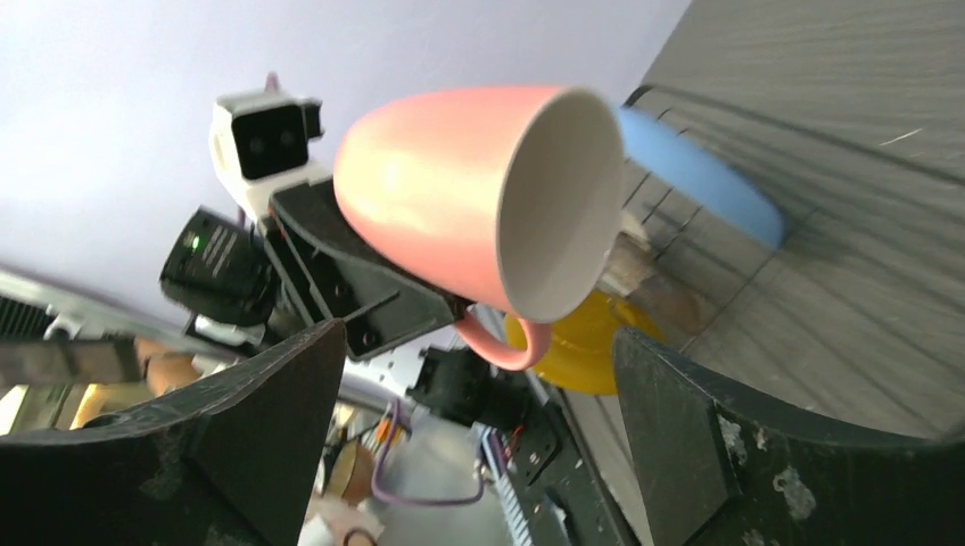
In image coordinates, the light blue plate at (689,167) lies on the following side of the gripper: right.
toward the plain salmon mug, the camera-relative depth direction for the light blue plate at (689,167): closer
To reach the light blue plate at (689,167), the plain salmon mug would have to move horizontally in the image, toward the right.
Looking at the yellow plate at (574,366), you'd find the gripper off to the left in this shot.
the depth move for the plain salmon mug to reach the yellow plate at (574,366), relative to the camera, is farther
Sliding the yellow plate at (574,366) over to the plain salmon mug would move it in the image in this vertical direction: up.
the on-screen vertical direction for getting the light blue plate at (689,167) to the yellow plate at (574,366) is down
